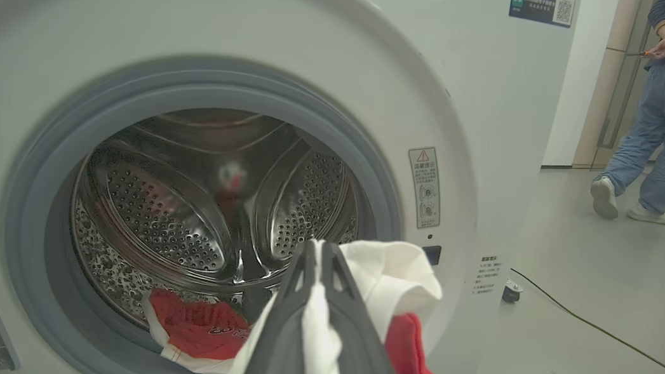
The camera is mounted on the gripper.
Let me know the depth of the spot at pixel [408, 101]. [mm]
about 246mm
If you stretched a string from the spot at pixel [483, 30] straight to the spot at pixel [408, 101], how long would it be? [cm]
about 7.4cm
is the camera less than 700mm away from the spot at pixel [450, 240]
yes
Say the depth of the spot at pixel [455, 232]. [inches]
about 11.5in
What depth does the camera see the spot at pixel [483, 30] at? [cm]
about 24.3cm
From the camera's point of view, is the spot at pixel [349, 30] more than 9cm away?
yes
